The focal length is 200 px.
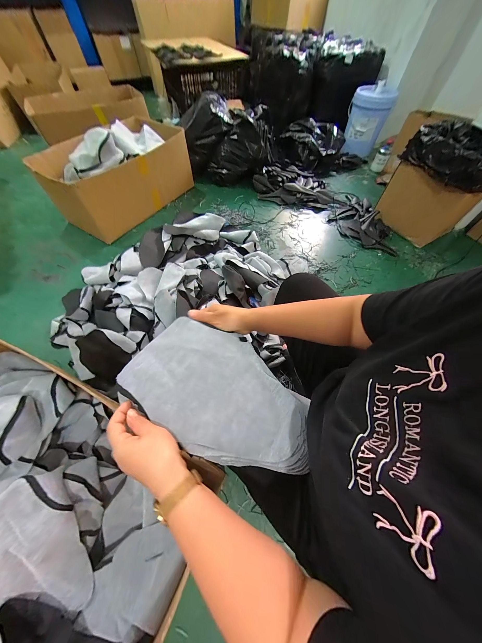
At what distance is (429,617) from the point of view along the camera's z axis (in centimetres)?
11.8

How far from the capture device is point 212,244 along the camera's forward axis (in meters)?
1.118

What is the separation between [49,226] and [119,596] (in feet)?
5.275

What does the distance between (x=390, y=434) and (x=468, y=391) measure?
8.0 cm

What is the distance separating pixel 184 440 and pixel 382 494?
23.3cm

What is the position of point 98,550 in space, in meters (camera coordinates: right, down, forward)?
(-0.307, 0.492, 0.436)

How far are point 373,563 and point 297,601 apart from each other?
0.390 ft

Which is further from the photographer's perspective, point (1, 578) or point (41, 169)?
point (41, 169)

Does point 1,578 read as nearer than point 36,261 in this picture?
Yes

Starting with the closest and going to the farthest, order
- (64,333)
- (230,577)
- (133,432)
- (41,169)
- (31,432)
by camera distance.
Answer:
(230,577)
(133,432)
(31,432)
(64,333)
(41,169)

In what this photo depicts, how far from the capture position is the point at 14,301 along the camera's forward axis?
95.4 centimetres

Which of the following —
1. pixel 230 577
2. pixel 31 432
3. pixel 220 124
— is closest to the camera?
pixel 230 577

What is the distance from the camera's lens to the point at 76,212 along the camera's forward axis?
105.3 centimetres

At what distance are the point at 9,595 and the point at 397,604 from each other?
0.644 m

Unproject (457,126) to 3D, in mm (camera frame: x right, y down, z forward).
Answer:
(1122, -1012, 1051)

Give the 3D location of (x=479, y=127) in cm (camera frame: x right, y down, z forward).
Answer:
(117.9, -96.0, 100.5)

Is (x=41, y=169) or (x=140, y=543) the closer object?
(x=140, y=543)

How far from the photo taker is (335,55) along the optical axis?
1.724m

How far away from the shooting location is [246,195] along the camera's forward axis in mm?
1462

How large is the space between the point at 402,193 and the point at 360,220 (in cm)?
22.2

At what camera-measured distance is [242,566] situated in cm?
21.6

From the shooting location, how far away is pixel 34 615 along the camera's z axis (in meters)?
0.364

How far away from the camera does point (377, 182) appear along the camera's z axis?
1635mm
